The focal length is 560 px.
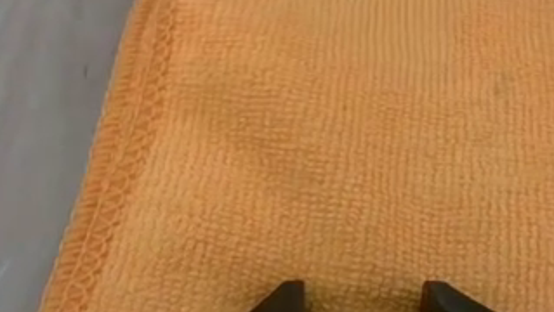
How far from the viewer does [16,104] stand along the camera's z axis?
0.429 ft

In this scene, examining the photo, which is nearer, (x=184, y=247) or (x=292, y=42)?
(x=184, y=247)

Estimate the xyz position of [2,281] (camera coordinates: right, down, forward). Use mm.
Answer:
(-52, 24, 108)

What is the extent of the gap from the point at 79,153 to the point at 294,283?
0.182 ft

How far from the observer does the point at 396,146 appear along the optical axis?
0.12 meters

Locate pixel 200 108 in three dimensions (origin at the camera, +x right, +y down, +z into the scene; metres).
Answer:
(-0.017, -0.010, 0.127)

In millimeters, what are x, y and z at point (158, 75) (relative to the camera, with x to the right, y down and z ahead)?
(-26, -18, 132)

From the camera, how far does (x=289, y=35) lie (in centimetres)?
13.9

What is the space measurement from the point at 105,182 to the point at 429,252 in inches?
2.67

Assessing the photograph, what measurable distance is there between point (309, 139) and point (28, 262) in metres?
0.06

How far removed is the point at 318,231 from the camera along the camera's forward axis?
112 millimetres

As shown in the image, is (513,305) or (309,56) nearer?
(513,305)

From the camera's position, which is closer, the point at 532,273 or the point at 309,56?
the point at 532,273

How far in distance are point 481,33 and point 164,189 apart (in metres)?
0.09

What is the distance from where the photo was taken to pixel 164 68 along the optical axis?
13.3 centimetres

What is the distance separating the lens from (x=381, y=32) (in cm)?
14.1

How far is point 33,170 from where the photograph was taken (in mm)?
122

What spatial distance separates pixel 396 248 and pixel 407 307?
12 millimetres

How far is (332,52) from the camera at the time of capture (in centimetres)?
13.7

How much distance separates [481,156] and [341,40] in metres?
0.04

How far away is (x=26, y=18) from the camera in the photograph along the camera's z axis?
14.5 centimetres
